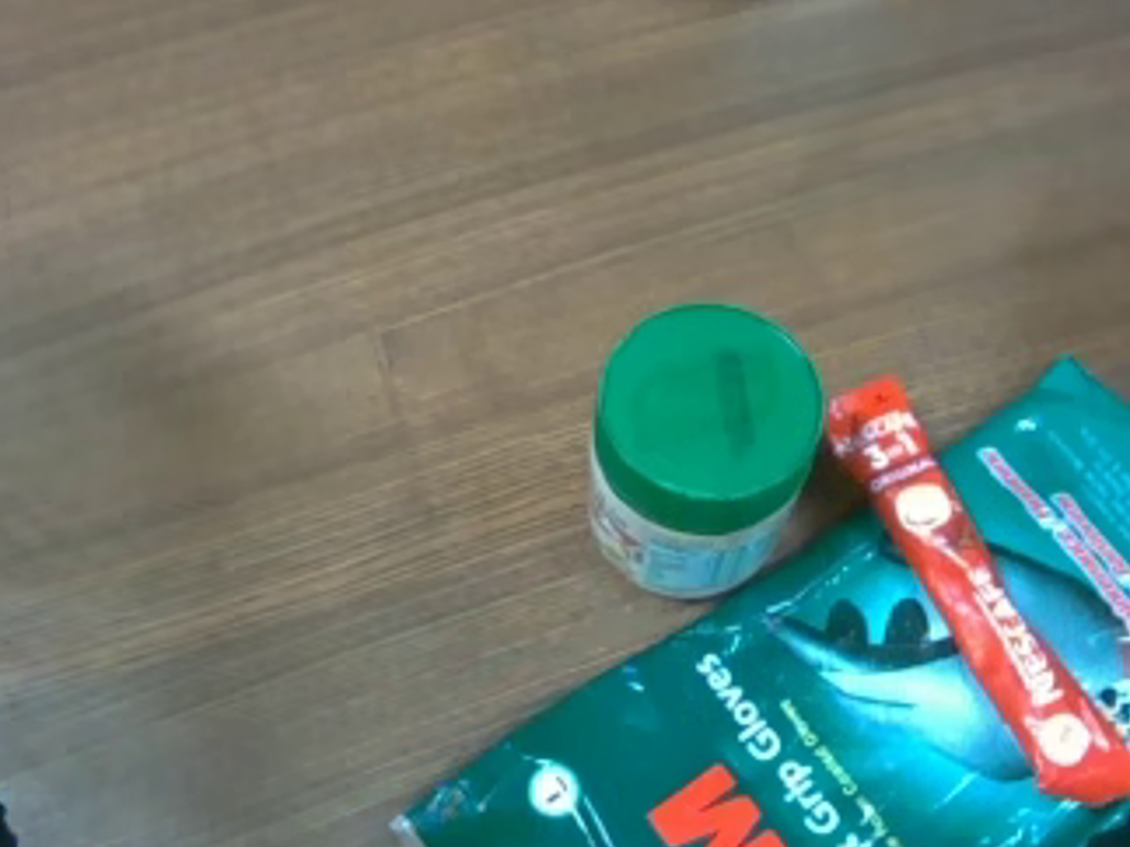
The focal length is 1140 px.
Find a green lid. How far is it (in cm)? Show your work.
Position in the image: (704, 418)
Endpoints: (708, 306), (708, 533)
Span in the image = 533 - 306 = 227 px
Physical span: about 6.8 cm
Depth = focal length * physical span / span in the image = 1140 * 6.8 / 227 = 34.1 cm
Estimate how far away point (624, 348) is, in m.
0.334
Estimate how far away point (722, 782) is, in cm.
34.4
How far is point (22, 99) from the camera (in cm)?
49.0
